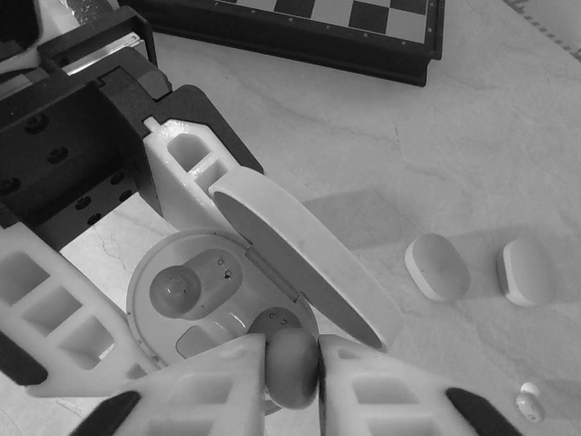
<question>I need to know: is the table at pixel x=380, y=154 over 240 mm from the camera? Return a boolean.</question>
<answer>True</answer>
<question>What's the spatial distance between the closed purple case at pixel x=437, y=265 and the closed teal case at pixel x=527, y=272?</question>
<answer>~80 mm.</answer>
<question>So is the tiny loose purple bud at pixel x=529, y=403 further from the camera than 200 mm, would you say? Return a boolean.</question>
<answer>True</answer>
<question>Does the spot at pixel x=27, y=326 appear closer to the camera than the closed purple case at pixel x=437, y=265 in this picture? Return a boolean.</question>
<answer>True</answer>
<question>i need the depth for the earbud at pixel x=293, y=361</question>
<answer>~85 mm.</answer>
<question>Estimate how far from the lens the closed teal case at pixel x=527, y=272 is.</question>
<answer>~302 mm.</answer>
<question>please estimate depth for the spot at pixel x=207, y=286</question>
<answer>~100 mm.</answer>
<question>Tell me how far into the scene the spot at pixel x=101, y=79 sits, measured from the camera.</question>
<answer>~108 mm.</answer>
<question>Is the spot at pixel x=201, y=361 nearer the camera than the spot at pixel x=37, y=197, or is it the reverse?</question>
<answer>The spot at pixel x=201, y=361.</answer>
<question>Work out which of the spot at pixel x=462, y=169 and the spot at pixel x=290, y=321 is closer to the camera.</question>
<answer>The spot at pixel x=290, y=321.</answer>
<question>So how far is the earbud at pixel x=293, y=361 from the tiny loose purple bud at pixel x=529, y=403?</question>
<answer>~289 mm.</answer>
